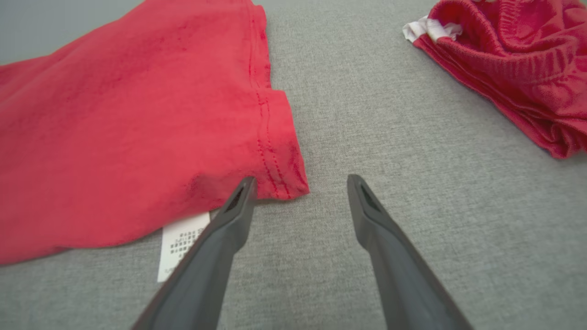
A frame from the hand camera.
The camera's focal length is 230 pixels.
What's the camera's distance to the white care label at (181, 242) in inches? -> 4.5 inches
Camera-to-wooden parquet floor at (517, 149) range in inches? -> This image doesn't seem to have a wooden parquet floor in it.
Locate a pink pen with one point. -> This photo doesn't show any pink pen.
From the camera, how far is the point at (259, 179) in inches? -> 4.3 inches
